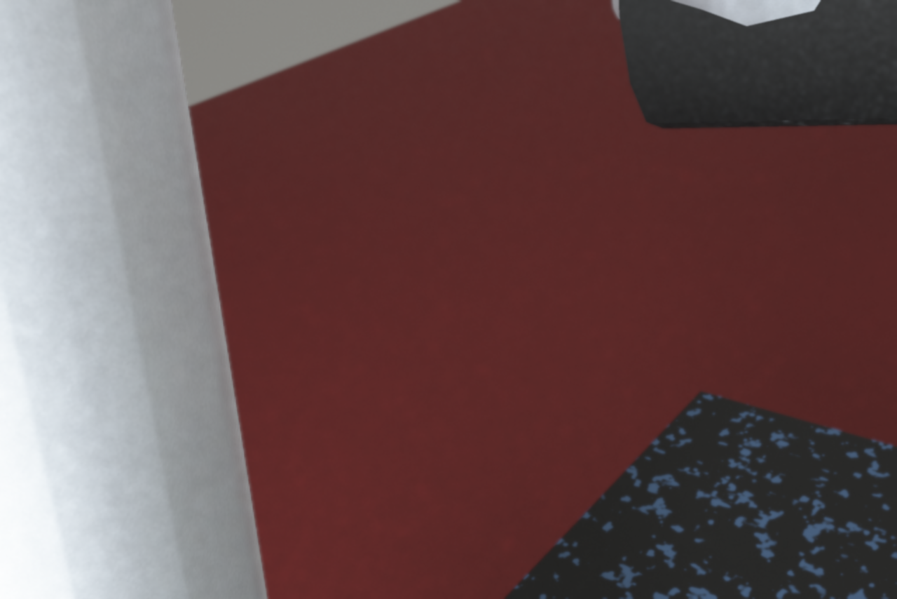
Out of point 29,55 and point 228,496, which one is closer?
point 29,55

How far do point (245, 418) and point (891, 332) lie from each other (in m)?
1.365

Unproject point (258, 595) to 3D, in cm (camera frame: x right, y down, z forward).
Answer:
(-3.9, 6.0, 18.7)

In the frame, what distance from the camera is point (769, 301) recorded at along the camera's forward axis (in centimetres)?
205.3

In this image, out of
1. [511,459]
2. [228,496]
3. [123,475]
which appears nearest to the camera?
[123,475]

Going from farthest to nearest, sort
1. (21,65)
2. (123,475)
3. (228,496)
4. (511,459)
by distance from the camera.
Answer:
(511,459) → (228,496) → (123,475) → (21,65)

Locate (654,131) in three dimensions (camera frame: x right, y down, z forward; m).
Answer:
(0.709, -0.579, 3.164)

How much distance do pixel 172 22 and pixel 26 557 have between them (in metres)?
0.092

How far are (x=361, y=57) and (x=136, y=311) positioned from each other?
16.555 feet

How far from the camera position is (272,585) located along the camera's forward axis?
1.533 metres

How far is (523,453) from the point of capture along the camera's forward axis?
1728mm

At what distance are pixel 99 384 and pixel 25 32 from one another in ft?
0.170

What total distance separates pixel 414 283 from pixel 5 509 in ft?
7.569

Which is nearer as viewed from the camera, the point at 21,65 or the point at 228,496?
the point at 21,65

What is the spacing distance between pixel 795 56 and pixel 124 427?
21.3 cm

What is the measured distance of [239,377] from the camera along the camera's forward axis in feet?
7.094

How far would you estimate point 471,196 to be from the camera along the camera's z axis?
292.1 cm

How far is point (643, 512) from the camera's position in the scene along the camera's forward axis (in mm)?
522

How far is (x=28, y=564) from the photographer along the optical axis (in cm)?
13.9

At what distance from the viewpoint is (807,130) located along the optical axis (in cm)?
292.4

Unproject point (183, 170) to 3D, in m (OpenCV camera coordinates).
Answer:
(-0.045, -0.022, 0.156)

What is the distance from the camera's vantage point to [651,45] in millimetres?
279

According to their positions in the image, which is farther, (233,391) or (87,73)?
(233,391)
